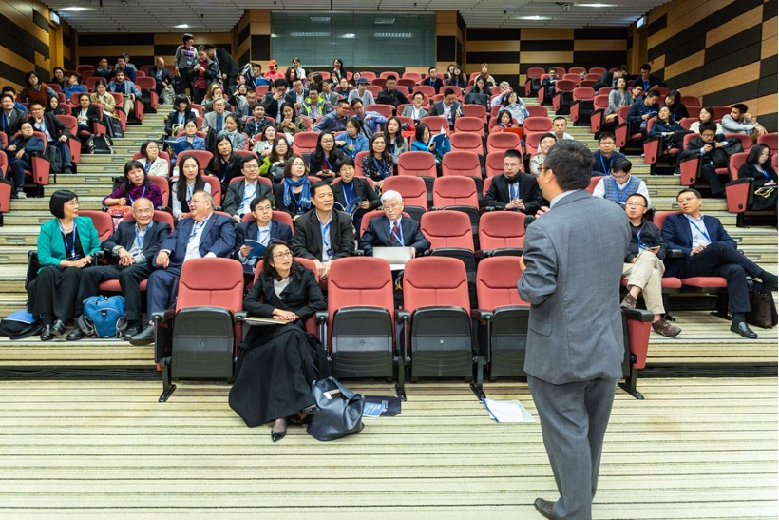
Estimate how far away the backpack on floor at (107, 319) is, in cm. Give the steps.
Edges: (82, 314), (125, 314)
Real span ≈ 27.8 cm
Apparent span = 125 - 82 = 43 px
Focal length ≈ 590 px
Depth = focal length · real span / apparent span = 590 · 27.8 / 43 = 381.4 cm
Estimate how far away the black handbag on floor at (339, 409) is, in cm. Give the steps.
Edges: (332, 376), (332, 440)
Real span ≈ 31.5 cm
Apparent span = 440 - 376 = 64 px
Depth = focal length · real span / apparent span = 590 · 31.5 / 64 = 290.4 cm
